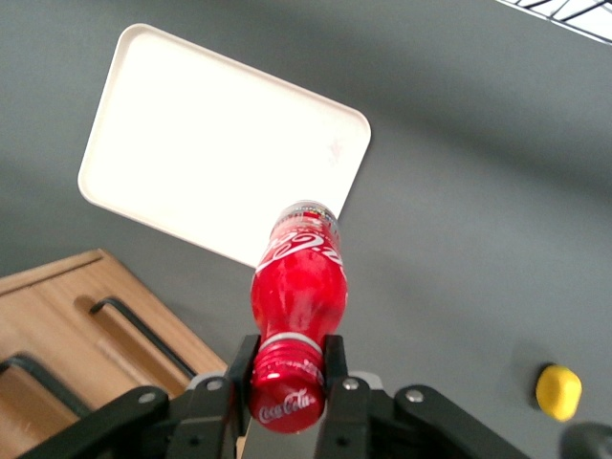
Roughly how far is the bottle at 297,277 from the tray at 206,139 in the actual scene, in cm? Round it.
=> 43
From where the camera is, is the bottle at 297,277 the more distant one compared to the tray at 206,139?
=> Nope.
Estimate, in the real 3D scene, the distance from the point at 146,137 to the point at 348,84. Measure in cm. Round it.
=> 30
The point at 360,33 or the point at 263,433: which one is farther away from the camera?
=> point at 263,433
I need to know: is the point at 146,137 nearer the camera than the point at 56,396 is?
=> Nope.
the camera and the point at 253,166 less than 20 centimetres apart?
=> Nope.
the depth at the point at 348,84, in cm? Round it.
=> 53
